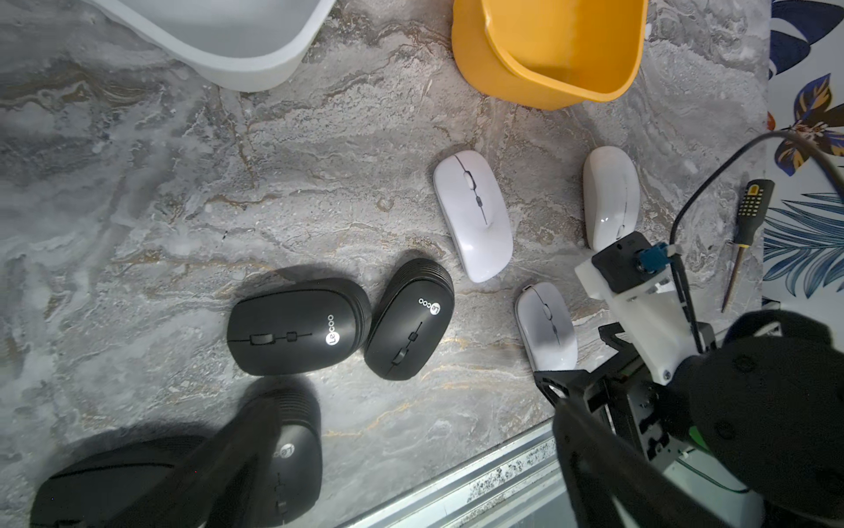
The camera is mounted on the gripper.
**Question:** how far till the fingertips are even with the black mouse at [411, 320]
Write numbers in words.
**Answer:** Twelve centimetres.

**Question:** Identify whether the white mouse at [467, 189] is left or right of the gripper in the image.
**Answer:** Right.

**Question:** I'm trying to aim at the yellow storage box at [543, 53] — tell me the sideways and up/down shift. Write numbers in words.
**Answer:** Thirteen centimetres right, twelve centimetres up.

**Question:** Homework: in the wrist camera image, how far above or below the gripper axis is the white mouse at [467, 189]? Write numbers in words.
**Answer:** Two centimetres up.

